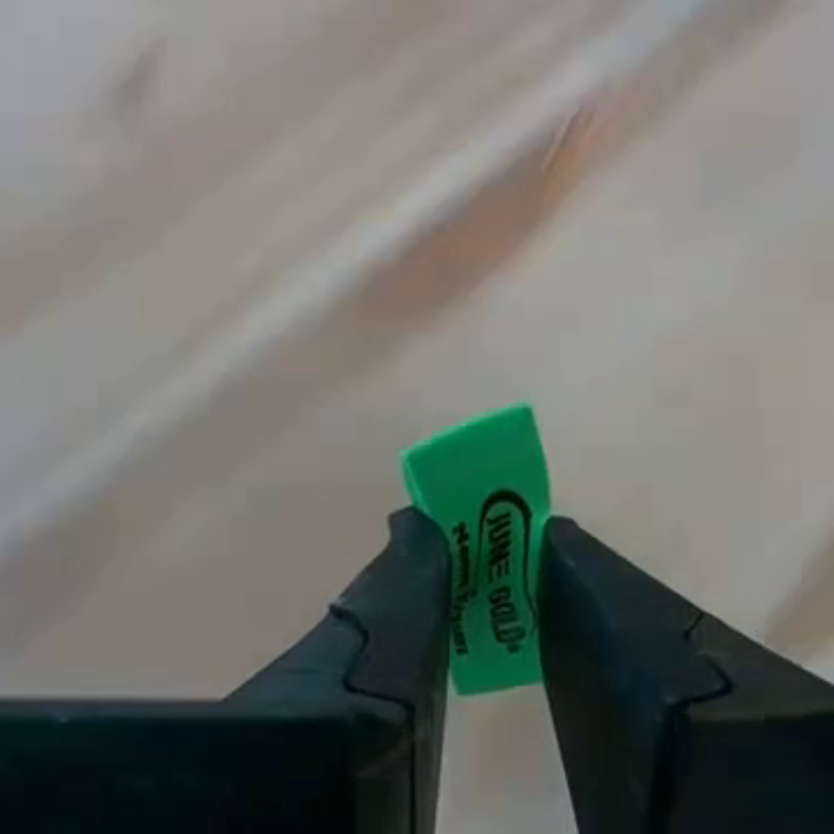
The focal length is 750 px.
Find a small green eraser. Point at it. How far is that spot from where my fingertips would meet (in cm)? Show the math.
Where the fingertips would meet: pixel (505, 555), depth ≈ 11.0 cm
Small green eraser: pixel (473, 466), depth ≈ 10.2 cm
Forward = object depth - fingertip depth = 10.2 - 11.0 = -0.8 cm
Right of the fingertips ≈ -0.5 cm
Down from the fingertips ≈ -1.3 cm
Straight-line distance = √(forward² + right² + down²) = √((-0.8)² + (-0.5)² + (-1.3)²) = 1.6 cm
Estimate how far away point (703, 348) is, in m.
0.144
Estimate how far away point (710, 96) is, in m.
0.148
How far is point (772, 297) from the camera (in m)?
0.148
